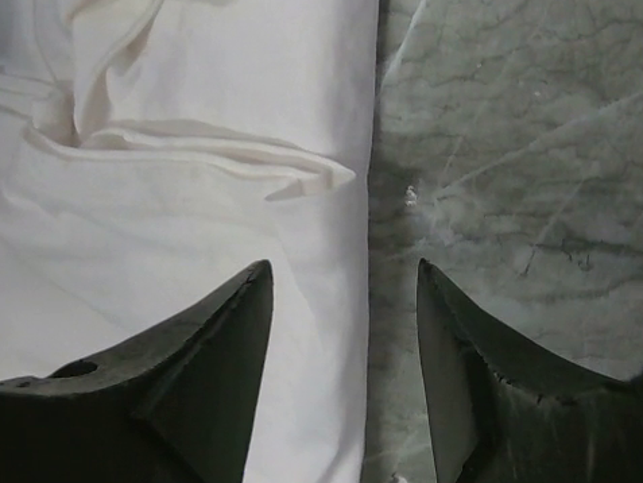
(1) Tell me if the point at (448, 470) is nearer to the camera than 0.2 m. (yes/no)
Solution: yes
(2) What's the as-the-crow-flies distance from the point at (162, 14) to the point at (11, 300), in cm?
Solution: My estimate is 19.2 cm.
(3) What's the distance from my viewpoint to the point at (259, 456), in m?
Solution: Roughly 0.255 m.
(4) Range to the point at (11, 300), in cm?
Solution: It's about 30.7 cm away.
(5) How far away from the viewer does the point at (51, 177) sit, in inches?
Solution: It's roughly 9.2 in from the lens.
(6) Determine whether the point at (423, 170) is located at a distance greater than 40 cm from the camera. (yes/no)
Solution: no
